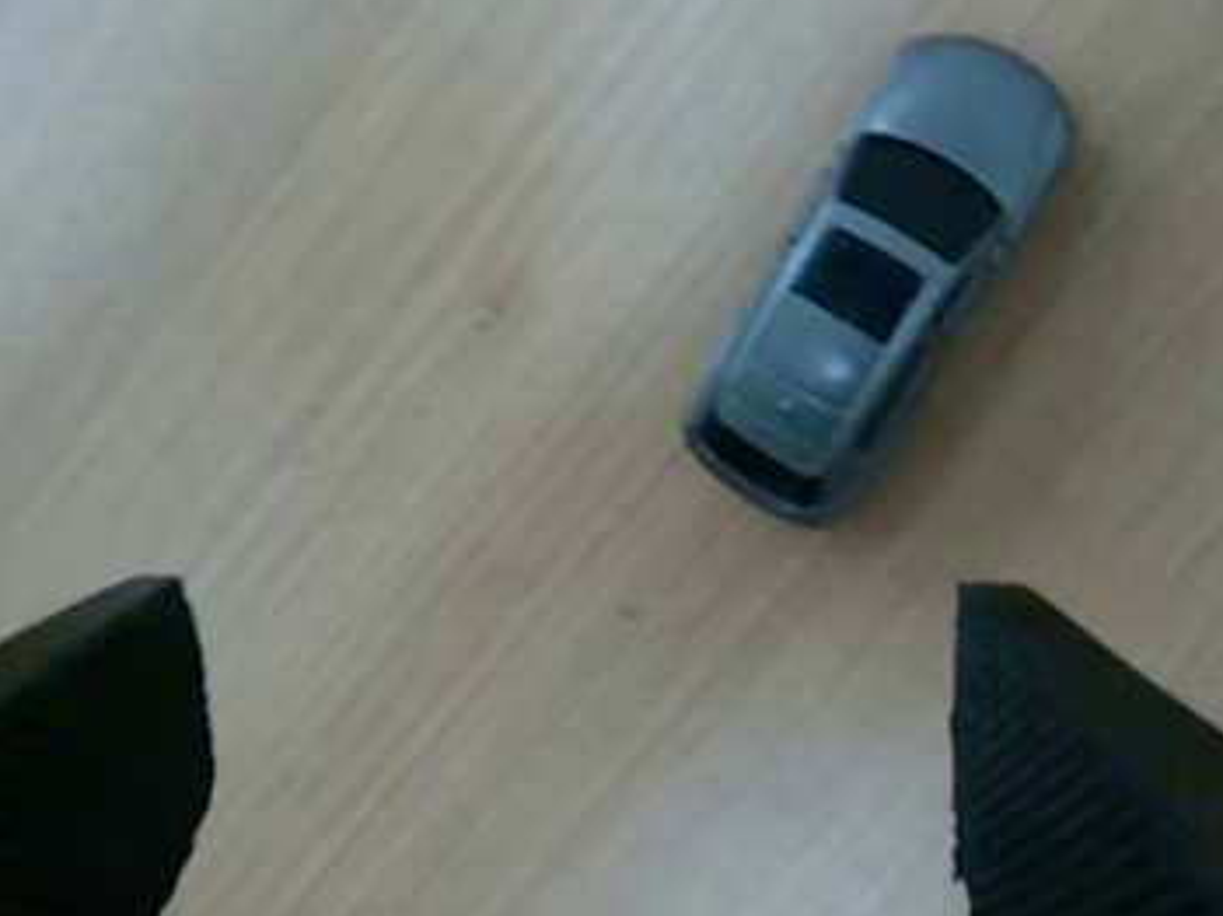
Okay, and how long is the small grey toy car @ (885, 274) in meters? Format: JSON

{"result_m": 0.067}

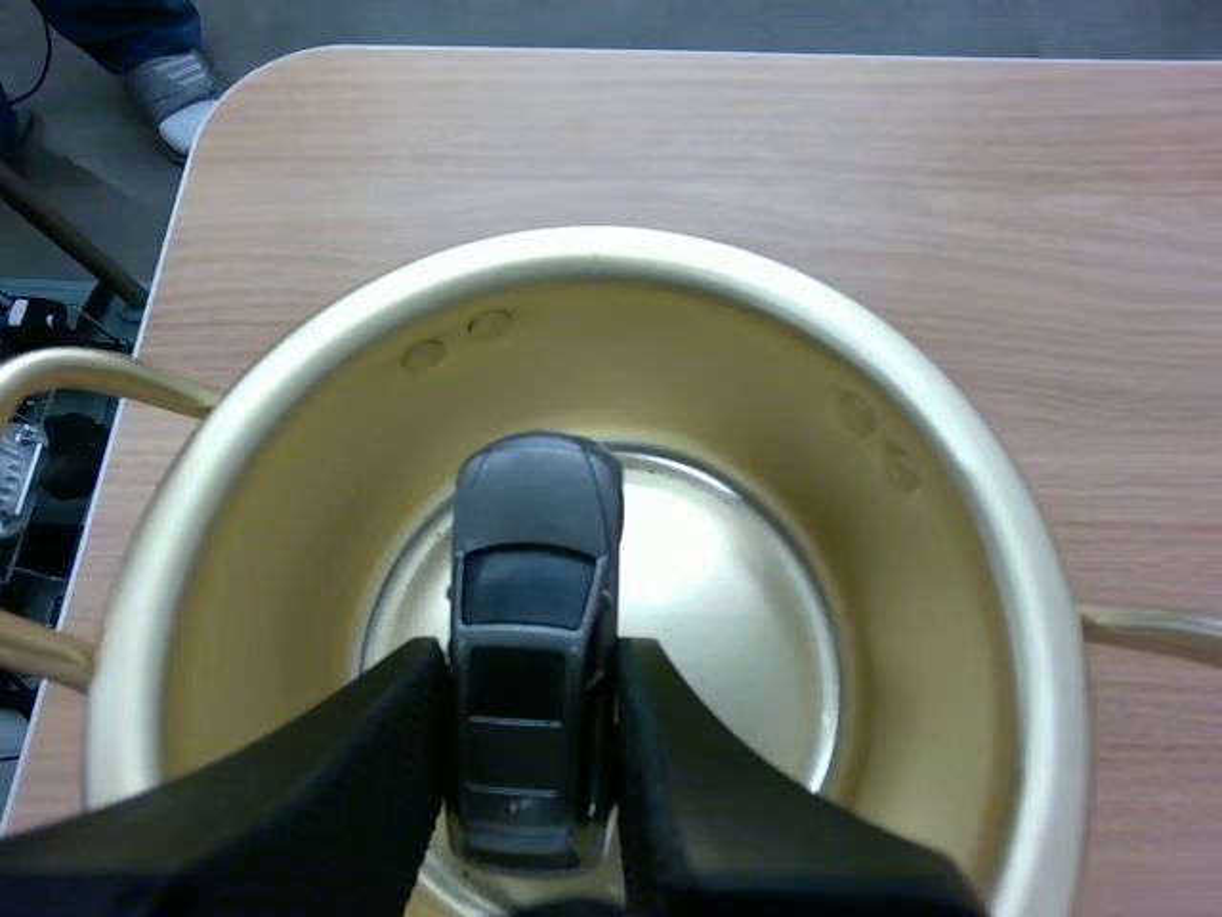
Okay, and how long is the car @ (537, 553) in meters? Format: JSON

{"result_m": 0.065}

